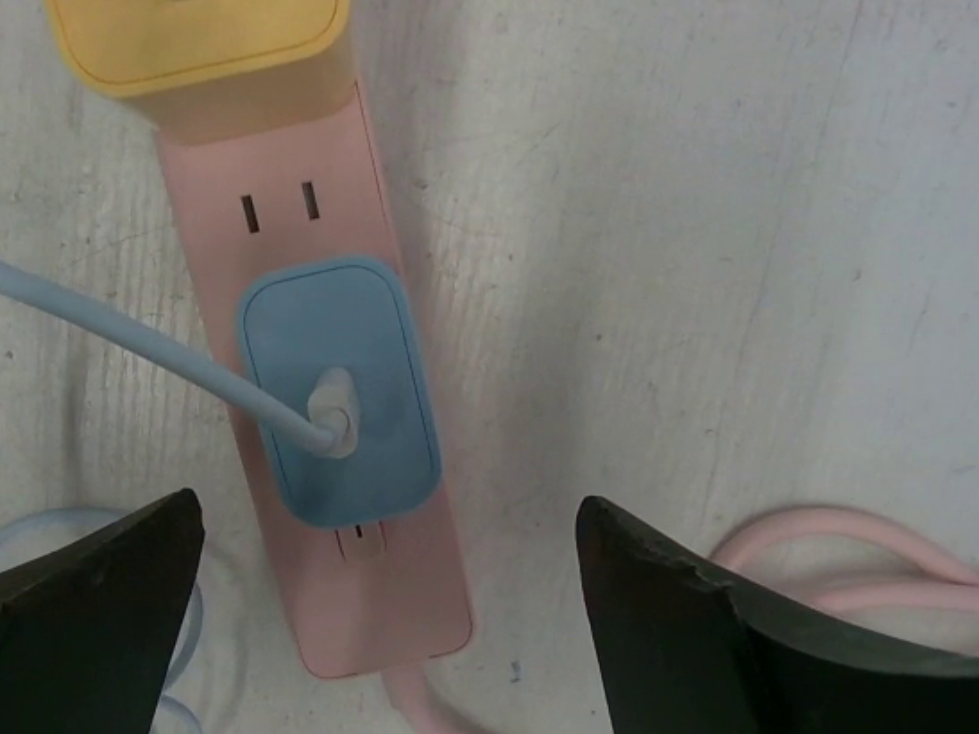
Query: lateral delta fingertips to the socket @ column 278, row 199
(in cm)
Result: Left: 2.2 cm.
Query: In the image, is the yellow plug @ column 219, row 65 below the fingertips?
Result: No.
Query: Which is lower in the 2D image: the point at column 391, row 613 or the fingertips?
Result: The point at column 391, row 613.
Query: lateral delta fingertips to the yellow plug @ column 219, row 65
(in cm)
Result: Left: 2.2 cm.
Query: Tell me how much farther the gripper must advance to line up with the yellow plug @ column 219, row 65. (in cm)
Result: 2.3 cm.
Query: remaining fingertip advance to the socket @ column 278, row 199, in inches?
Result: 1.8 in.
